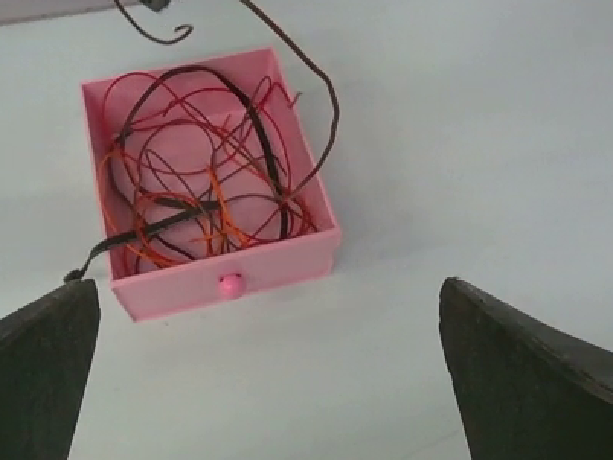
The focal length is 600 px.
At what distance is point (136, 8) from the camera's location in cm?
56.2

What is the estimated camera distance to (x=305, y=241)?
0.383 m

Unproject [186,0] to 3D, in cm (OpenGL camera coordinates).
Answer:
(-11.7, 22.4, -56.9)

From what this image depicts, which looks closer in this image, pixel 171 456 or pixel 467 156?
pixel 171 456

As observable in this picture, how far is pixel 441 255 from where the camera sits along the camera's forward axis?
468mm

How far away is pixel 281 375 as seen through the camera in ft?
1.367

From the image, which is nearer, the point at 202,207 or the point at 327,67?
the point at 202,207

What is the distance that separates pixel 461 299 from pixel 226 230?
32.6 centimetres

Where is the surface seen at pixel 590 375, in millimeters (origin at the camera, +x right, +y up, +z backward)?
(40, -21, -87)

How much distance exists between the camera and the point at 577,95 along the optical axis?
55.4cm

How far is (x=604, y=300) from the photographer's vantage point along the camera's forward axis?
46.2cm

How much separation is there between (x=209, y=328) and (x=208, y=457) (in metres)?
0.088

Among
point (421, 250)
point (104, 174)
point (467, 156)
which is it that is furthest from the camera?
point (467, 156)

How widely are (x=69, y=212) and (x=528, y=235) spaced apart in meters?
0.364

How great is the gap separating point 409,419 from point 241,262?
15.7 cm

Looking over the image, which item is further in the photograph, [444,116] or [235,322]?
[444,116]

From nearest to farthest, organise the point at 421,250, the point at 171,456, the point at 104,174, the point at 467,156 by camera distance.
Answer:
1. the point at 171,456
2. the point at 104,174
3. the point at 421,250
4. the point at 467,156

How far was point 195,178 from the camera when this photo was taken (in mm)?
474

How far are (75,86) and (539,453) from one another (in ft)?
1.679

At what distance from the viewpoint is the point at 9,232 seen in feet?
1.476

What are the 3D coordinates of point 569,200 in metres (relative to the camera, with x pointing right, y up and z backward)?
(0.215, 0.025, -0.501)

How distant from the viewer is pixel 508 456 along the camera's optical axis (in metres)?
0.110

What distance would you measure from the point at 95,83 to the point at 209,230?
5.43 inches
